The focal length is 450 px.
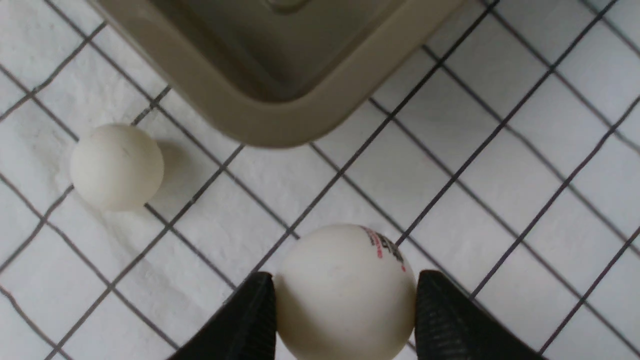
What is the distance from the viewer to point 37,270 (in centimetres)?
23.3

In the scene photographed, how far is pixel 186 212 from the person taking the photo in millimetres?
243

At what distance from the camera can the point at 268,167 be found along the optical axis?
9.74 inches

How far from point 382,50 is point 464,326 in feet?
0.329

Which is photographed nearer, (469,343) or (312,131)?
(469,343)

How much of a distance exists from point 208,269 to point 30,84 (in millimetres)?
132

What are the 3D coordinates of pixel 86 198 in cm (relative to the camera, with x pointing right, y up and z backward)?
(-11.2, -0.5, -20.9)

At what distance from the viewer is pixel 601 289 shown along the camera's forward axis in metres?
0.261

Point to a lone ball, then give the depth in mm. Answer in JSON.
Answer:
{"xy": [116, 166], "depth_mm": 204}

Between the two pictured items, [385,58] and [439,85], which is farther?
[439,85]

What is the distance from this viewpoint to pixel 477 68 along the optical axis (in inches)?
10.12

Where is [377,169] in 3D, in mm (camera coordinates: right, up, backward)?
(26, 10, -252)

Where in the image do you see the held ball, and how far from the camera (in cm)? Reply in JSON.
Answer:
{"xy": [345, 295], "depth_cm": 10.8}

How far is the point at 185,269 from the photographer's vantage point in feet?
0.796

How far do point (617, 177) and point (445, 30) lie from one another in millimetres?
130

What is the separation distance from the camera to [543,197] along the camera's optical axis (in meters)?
0.259

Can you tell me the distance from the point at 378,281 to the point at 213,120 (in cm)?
7.8

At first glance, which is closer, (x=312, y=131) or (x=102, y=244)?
(x=312, y=131)

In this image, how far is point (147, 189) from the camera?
21.6 centimetres
